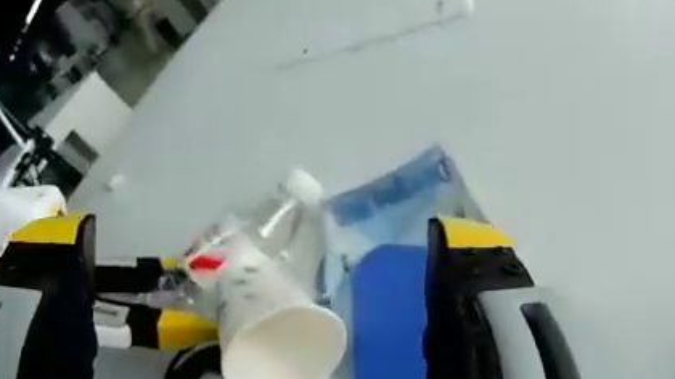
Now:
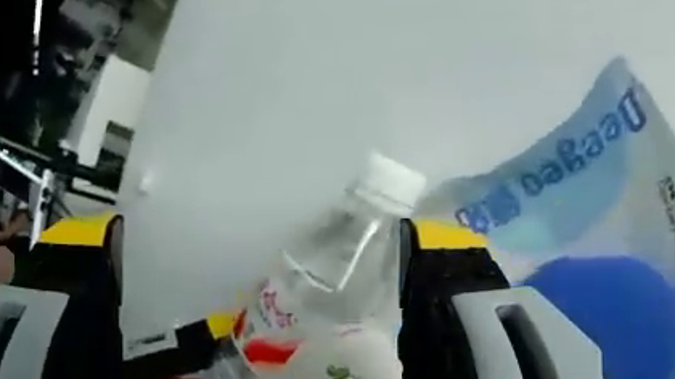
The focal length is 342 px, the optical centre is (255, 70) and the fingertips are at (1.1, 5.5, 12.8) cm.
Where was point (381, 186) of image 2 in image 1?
[297, 185]
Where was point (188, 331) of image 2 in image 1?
[145, 261]
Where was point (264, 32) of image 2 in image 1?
[248, 97]
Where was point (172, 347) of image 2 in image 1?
[132, 266]
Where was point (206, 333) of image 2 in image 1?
[158, 265]
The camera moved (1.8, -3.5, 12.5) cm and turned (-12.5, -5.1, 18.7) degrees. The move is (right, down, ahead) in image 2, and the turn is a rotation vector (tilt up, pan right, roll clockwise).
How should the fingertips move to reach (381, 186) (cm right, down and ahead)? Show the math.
Match in image 1: (297, 185)
Lens distortion: large, but it mostly cancels out here
Without the rotation = (297, 185) rotated by (12.5, 5.1, -18.7) degrees = (348, 85)
Parallax in y = 85 - 186 = -101 px
Pixels from centre = 85 - 70 = 15 px
Depth = (focal length * move down - pixels from centre * move ahead) / parallax = (342 * (-3.5) - 15 * 12.5) / (-101) = (-1197 - 187.5) / (-101) = -1384.5 / (-101) = 13.7 cm
Right of the camera ~ 5.5 cm
Down from the camera ~ 5.1 cm
From the fingertips = (right, down, depth) - fingertips = (5.5, 5.1, 13.7) - (1.1, 5.5, 12.8) = (4.4, -0.4, 0.9) cm
Between the fingers? maybe
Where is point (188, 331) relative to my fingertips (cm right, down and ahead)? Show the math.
Match in image 1: (145, 261)
Lens distortion: too large to triangulate
Estimated depth ~ 16.6 cm
Right of the camera ~ -4.2 cm
Down from the camera ~ 16.5 cm
From the fingertips = (right, down, depth) - fingertips = (-4.2, 16.5, 16.6) - (1.1, 5.5, 12.8) = (-5.3, 11.0, 3.8) cm
Between the fingers? no
